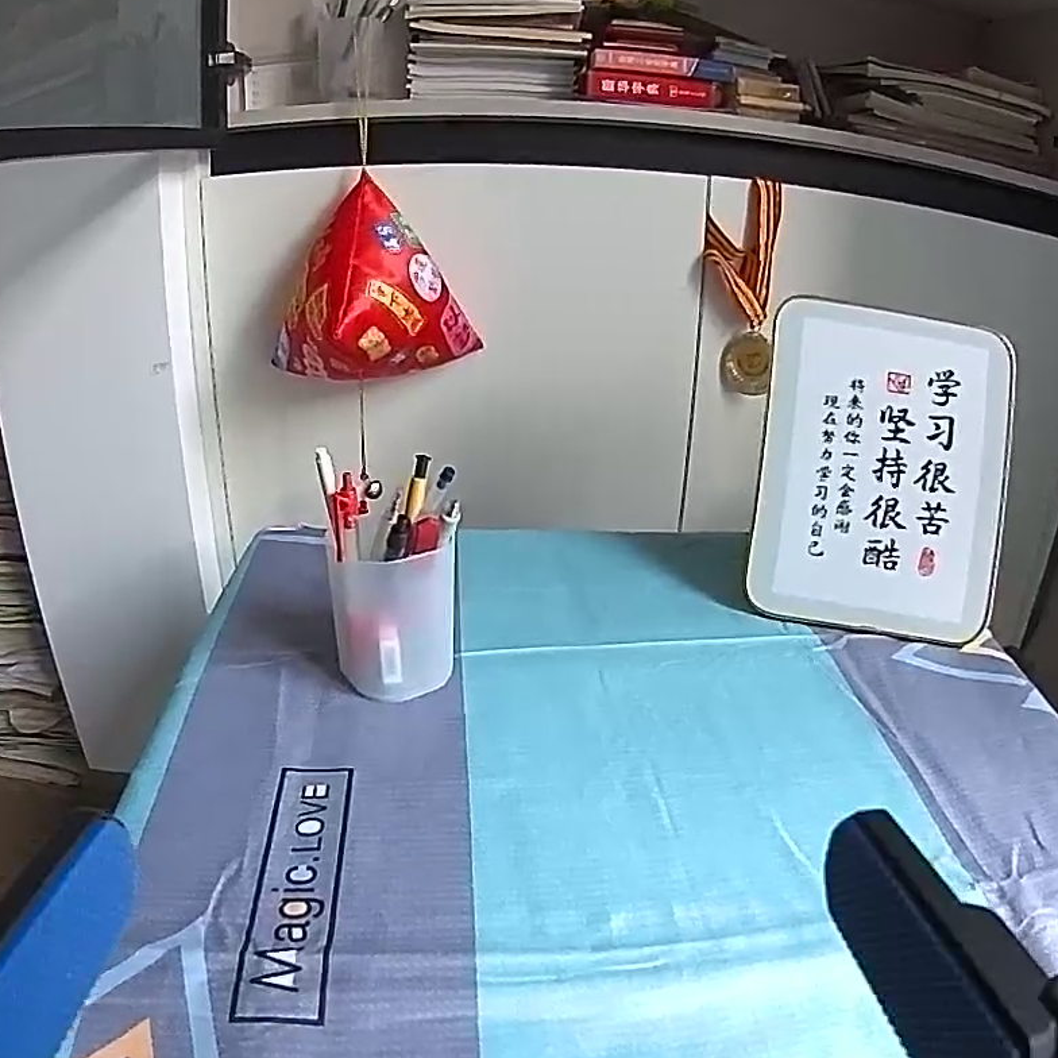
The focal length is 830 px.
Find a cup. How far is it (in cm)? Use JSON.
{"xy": [393, 616], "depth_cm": 46.8}
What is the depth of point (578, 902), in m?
0.36
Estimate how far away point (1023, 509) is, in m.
0.92
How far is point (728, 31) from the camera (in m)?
0.88
